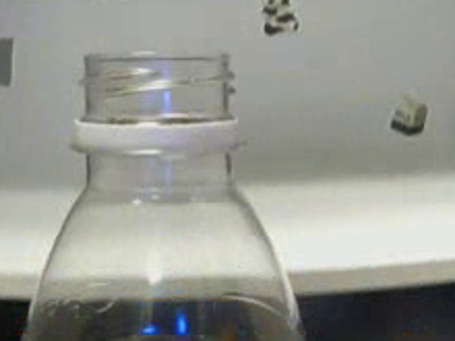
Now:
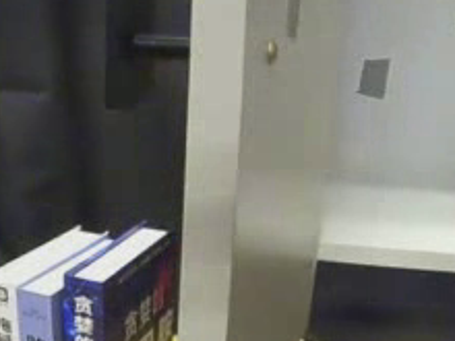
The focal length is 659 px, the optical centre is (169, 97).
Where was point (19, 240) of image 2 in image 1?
out of view
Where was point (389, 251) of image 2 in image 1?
out of view
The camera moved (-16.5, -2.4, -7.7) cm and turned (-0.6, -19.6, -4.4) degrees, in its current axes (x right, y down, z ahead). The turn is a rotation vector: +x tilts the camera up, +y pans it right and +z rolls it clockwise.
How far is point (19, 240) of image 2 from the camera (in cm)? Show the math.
Same point in image 1: out of view, so can't triangulate
Estimated depth ~ 81.1 cm
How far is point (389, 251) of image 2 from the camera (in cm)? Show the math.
Same point in image 1: out of view, so can't triangulate
Estimated depth ~ 39.6 cm
